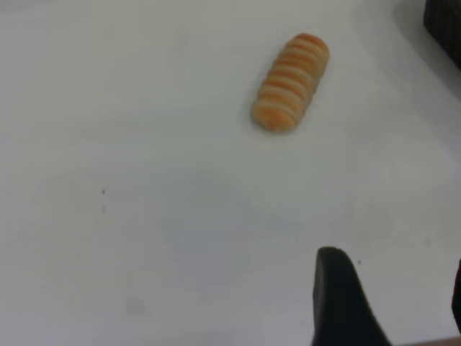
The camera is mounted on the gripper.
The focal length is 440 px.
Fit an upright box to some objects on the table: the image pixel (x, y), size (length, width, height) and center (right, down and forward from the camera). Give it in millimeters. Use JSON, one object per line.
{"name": "brown bread roll", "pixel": [284, 98], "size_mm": [135, 61, 42], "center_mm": [77, -110, 559]}

